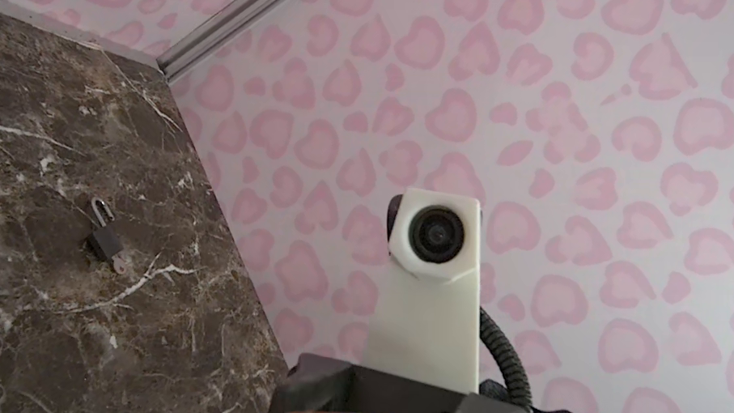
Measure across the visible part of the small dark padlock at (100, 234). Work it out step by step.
Actual size ~ 6.5 cm
Edge pixels: (90, 200), (110, 263)
Size in pixels = sqrt((110 - 90)**2 + (263 - 200)**2) = 66 px
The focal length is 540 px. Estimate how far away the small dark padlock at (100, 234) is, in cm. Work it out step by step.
Distance from the camera = focal length * actual size / size in pixels = 540 * 6.5 / 66 = 53.2 cm
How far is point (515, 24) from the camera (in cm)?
75.3
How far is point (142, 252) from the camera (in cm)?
59.6
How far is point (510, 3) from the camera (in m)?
0.76
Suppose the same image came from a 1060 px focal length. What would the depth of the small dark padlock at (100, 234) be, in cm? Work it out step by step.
Distance from the camera = focal length * actual size / size in pixels = 1060 * 6.5 / 66 = 104.4 cm
